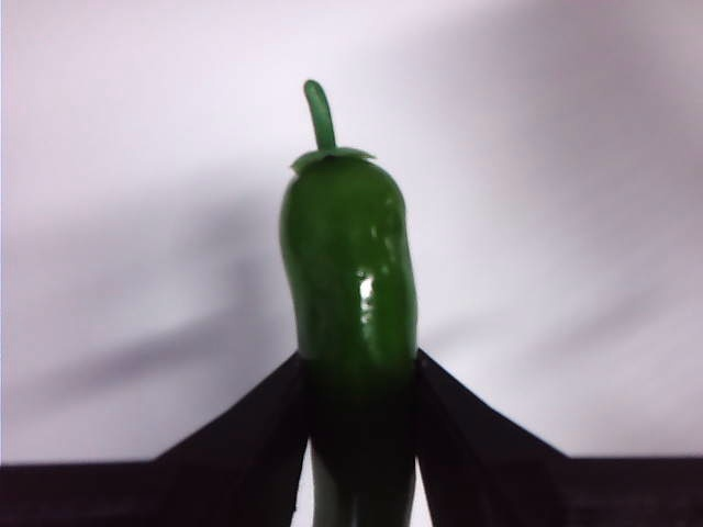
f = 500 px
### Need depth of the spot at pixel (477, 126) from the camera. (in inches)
Somewhere near 10.2 in.

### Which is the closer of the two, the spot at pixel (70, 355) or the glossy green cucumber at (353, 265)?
I'd say the glossy green cucumber at (353, 265).

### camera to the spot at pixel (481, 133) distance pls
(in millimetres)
The camera is 259 mm from the spot at pixel (481, 133).

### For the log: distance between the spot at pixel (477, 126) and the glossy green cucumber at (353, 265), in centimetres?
Just about 18.2 cm.

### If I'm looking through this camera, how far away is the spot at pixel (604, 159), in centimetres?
The spot at pixel (604, 159) sits about 26.5 cm away.

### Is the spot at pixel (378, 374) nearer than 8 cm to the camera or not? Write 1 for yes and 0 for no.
0

